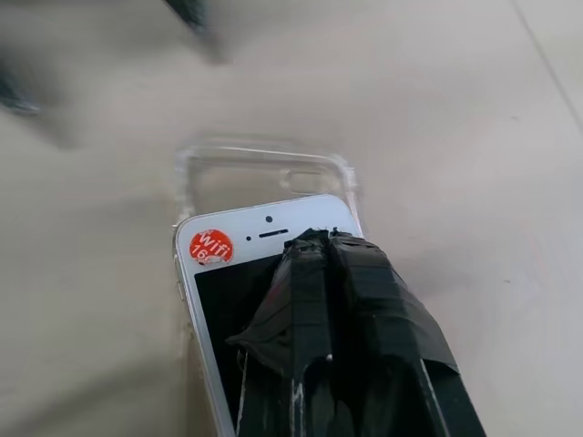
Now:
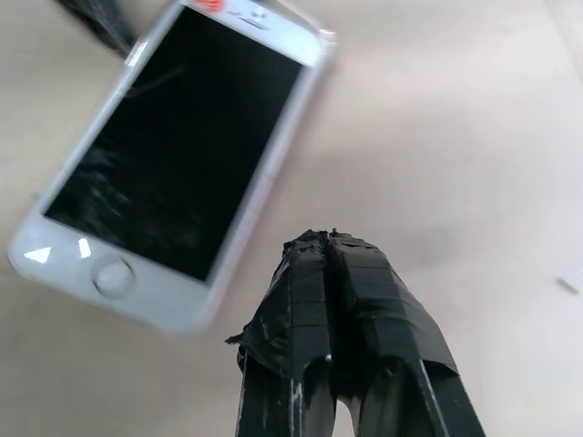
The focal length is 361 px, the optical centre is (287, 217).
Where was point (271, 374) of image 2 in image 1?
on the gripper
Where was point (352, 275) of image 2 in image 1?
on the gripper
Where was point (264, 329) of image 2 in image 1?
on the gripper
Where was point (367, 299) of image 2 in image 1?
on the gripper
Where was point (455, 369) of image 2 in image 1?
on the gripper
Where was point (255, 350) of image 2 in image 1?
on the gripper
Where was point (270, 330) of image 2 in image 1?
on the gripper
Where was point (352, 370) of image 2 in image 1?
on the gripper
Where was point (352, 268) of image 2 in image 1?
on the gripper
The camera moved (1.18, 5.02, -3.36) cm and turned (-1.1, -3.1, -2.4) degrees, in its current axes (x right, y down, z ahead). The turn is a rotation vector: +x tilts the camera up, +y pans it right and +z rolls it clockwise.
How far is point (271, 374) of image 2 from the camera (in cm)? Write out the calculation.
Match in image 1: it moves with the camera, so can't triangulate
Estimated depth ≈ 5.7 cm
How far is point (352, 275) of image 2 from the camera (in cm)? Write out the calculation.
Match in image 1: it moves with the camera, so can't triangulate
Estimated depth ≈ 6.8 cm
